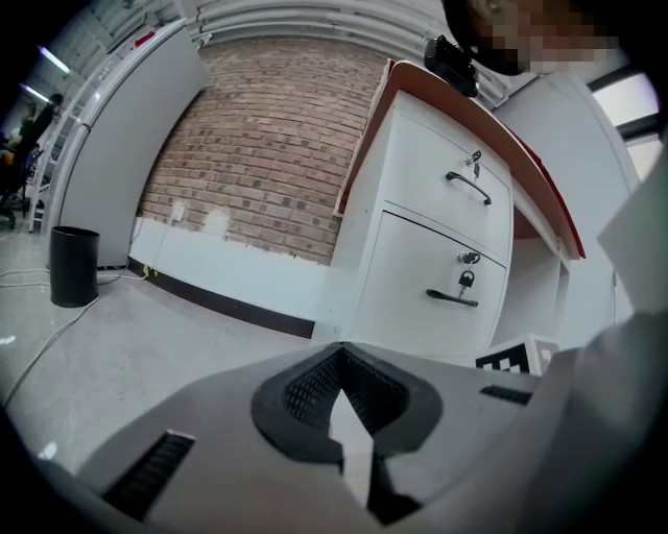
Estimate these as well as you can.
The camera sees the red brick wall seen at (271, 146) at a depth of 70.0 cm.
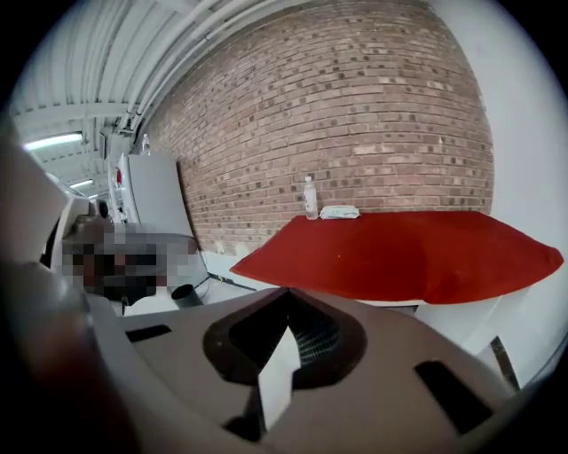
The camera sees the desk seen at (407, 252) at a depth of 28.0 cm.
